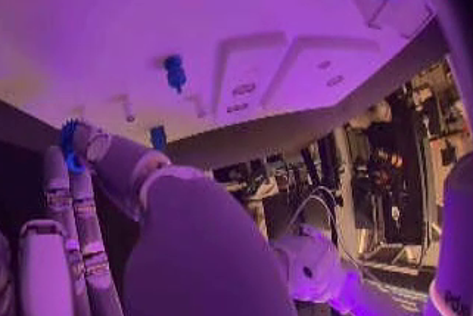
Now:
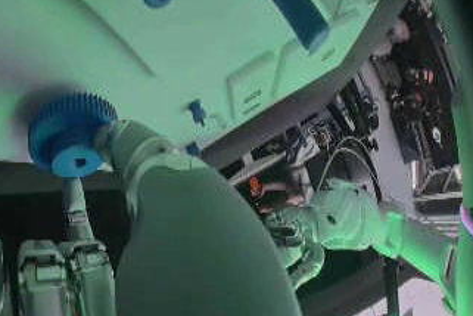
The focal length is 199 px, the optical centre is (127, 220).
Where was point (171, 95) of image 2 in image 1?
[146, 28]
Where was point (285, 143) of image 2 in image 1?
[247, 175]
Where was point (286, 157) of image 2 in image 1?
[246, 188]
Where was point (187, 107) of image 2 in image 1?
[163, 61]
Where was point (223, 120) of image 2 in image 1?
[202, 108]
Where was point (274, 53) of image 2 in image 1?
[286, 38]
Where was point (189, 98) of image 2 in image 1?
[168, 50]
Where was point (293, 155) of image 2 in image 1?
[254, 189]
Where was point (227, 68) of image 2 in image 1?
[228, 26]
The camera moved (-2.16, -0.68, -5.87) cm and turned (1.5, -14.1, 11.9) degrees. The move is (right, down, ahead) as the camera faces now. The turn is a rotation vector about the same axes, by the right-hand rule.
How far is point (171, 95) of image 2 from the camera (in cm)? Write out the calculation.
In image 1: (146, 28)
Lens distortion: too large to triangulate
Depth ≈ 15.5 cm
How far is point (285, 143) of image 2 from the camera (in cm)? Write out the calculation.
In image 1: (247, 175)
Lens distortion: too large to triangulate
Depth ≈ 115.6 cm
